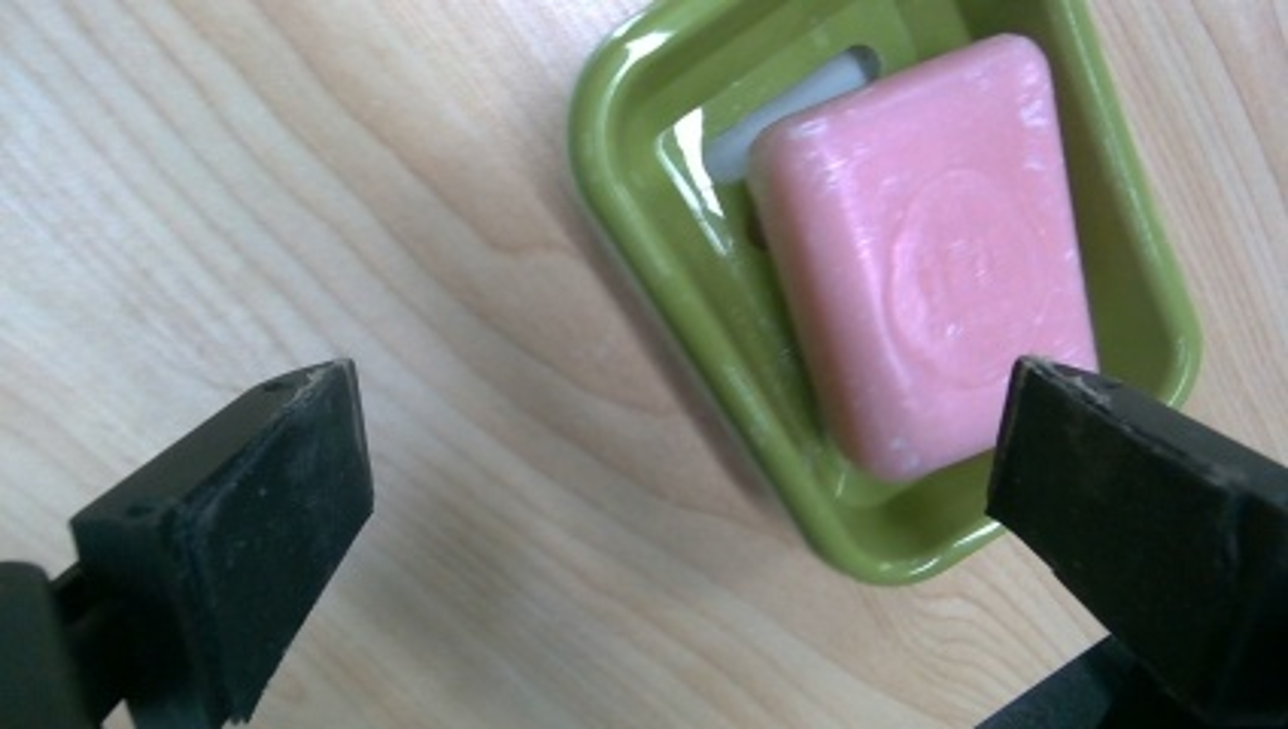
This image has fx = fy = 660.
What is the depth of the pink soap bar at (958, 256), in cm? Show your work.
Real size ≈ 5.6 cm
Endpoints: (792, 309), (1070, 221)
Size in the image = √((1070 − 792)² + (309 − 221)²) = 292 px
Distance = focal length × real size / size in the image = 660 × 5.6 / 292 = 12.7 cm
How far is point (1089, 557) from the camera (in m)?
0.075
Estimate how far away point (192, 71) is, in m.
0.135
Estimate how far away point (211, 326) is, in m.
0.148
